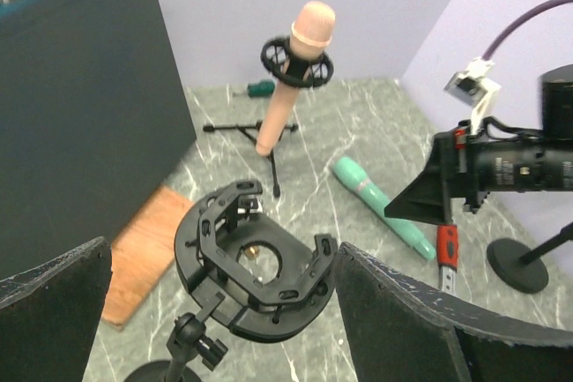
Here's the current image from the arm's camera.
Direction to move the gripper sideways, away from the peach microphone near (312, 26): left.
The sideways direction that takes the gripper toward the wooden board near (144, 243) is left.
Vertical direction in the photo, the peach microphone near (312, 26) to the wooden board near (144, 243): down.
